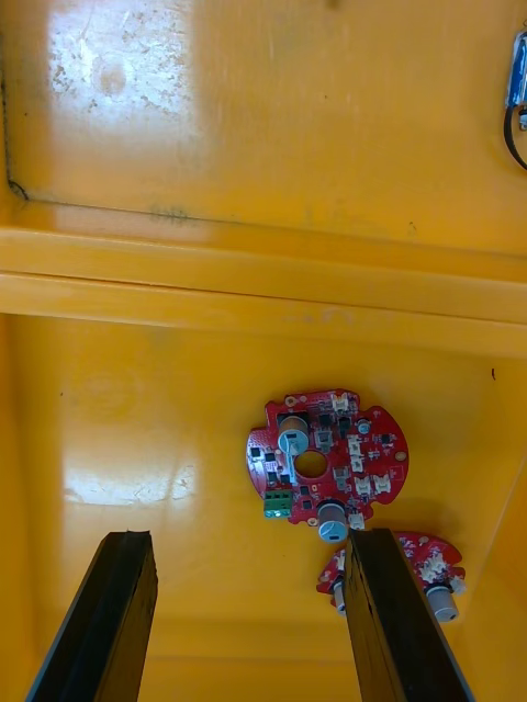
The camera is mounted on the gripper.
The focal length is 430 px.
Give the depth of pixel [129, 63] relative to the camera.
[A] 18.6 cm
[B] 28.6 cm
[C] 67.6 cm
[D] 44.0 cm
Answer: [A] 18.6 cm
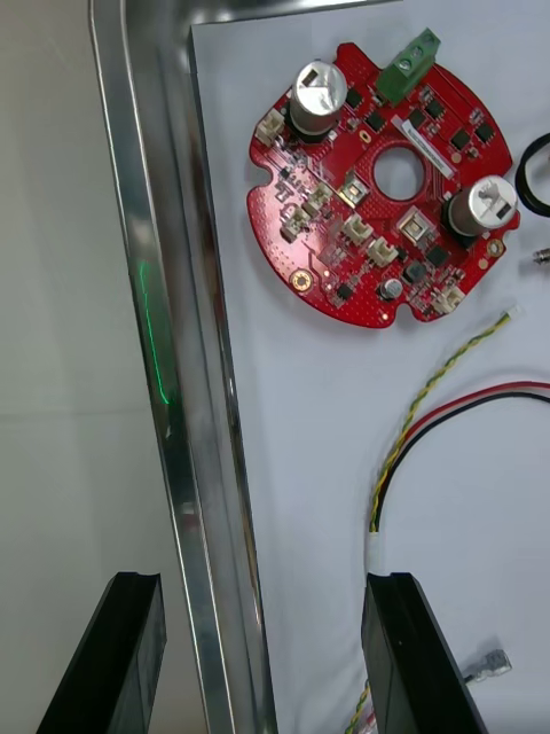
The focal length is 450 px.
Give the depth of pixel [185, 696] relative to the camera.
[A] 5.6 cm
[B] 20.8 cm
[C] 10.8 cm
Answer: [B] 20.8 cm
